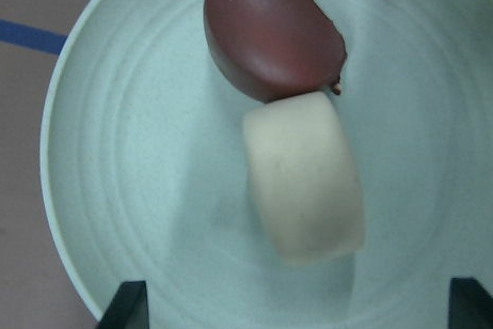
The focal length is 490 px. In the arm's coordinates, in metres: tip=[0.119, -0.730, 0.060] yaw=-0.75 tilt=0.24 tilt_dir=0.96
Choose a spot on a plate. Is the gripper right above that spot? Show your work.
Plate: pixel (444, 109)
Where the gripper would land: (290, 266)
Gap right in the picture: about 0.067 m
Gap up in the picture: about 0.065 m
Picture right, in the arm's axes = (cos(yaw), sin(yaw)) = (cos(-0.75), sin(-0.75)) = (0.732, -0.682)
Picture up, in the arm's axes = (-sin(yaw), cos(yaw)) = (0.682, 0.732)
Move = gap right * picture right + gap up * picture up = 0.067 * (0.732, -0.682) + 0.065 * (0.682, 0.732) = (0.093, 0.002) m
Goal = tip + move = (0.119, -0.730) + (0.093, 0.002) = (0.212, -0.728) m
Distance to move = sqrt(0.093^2 + 0.002^2) = 0.093 m
Lined up (within 0.02 m)? 0.093 >= 0.02, so no
